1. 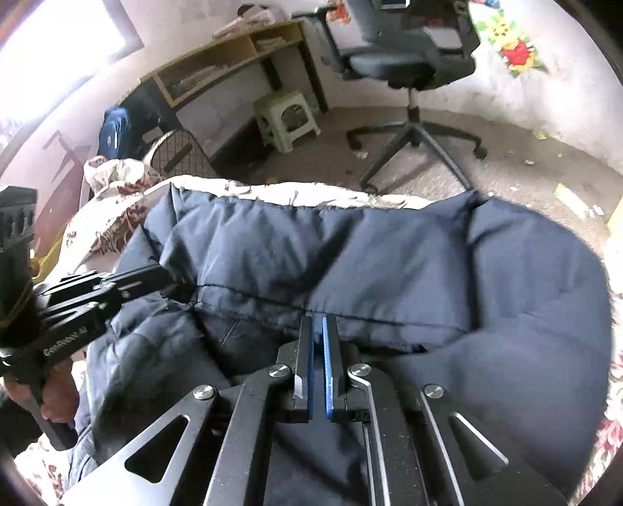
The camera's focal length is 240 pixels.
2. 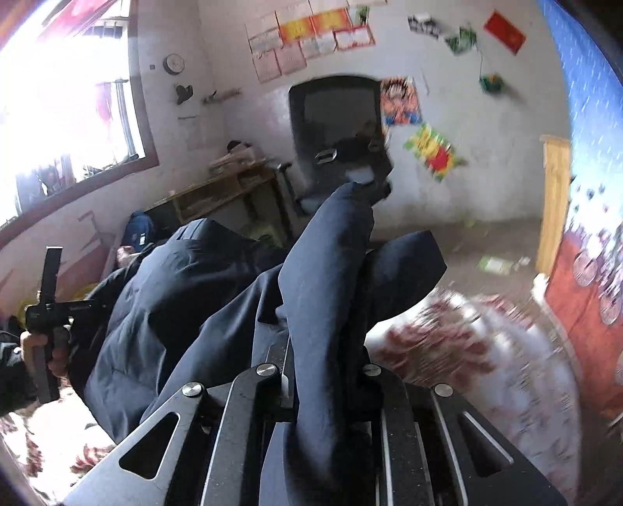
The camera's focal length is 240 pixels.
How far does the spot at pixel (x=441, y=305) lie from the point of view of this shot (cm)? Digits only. 33.6
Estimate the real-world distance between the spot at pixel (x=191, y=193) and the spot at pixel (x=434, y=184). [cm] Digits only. 164.2
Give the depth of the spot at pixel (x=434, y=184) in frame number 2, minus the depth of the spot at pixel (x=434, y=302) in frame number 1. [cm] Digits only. 146.2
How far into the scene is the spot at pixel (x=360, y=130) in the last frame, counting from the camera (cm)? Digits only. 92.1
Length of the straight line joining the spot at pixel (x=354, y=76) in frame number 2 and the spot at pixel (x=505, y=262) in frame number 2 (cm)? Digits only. 125.8
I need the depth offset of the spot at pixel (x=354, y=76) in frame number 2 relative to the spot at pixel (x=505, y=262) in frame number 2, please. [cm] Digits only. -33.0
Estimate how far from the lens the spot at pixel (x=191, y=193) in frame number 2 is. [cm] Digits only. 107.0
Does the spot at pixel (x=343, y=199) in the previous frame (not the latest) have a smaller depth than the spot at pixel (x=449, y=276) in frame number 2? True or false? True.
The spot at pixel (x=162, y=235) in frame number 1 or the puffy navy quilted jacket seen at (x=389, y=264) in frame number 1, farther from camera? spot at pixel (x=162, y=235) in frame number 1
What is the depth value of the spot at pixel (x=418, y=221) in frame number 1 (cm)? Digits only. 13.6
